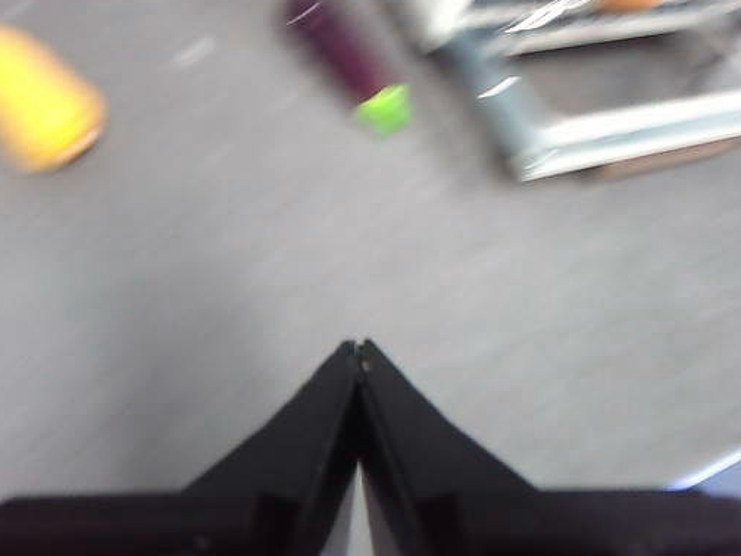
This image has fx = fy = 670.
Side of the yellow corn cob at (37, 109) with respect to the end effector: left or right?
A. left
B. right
A
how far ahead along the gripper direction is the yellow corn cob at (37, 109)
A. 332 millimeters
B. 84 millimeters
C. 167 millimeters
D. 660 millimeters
A
